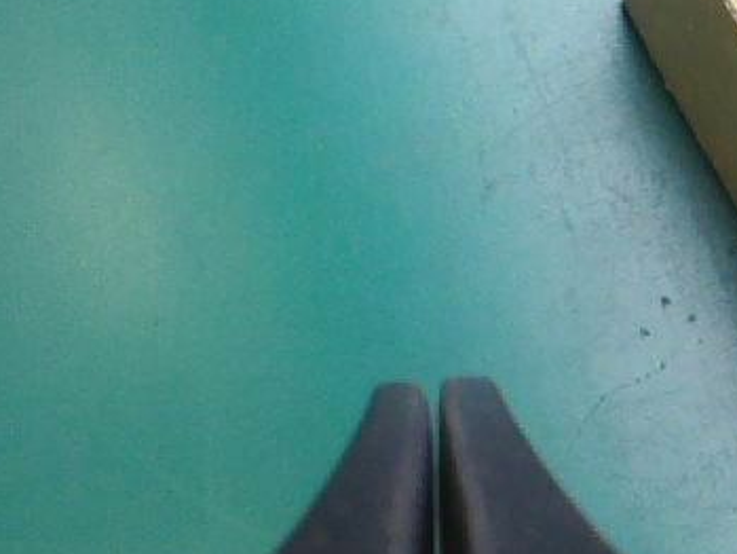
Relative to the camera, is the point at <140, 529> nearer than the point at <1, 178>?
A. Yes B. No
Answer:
A. Yes
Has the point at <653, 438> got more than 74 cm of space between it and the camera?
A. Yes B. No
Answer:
B. No
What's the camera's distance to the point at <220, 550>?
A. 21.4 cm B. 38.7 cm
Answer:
B. 38.7 cm
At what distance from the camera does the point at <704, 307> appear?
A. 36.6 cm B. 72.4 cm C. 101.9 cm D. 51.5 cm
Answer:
A. 36.6 cm
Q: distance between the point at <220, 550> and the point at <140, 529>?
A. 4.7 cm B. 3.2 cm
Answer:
B. 3.2 cm
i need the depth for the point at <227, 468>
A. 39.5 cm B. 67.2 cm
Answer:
A. 39.5 cm
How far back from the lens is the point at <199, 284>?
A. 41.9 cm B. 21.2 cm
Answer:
A. 41.9 cm
